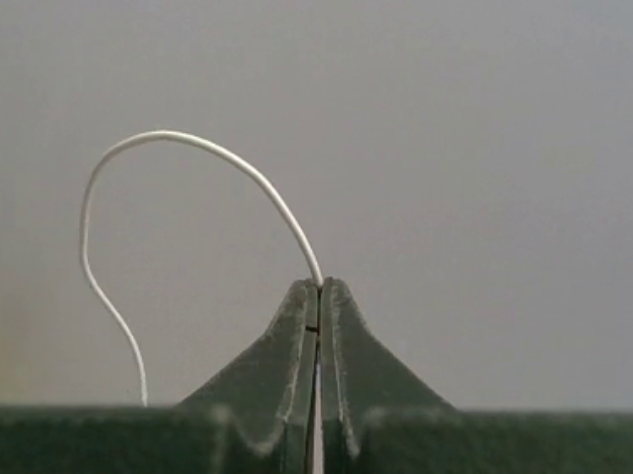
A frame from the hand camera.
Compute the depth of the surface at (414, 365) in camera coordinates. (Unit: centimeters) 59.4
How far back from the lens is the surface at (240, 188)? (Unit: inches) 23.6
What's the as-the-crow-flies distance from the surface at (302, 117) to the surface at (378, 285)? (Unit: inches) 6.3
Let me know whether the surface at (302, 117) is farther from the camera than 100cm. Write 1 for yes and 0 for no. 0
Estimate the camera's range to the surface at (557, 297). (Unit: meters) 0.544
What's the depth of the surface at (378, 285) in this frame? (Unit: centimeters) 58.4
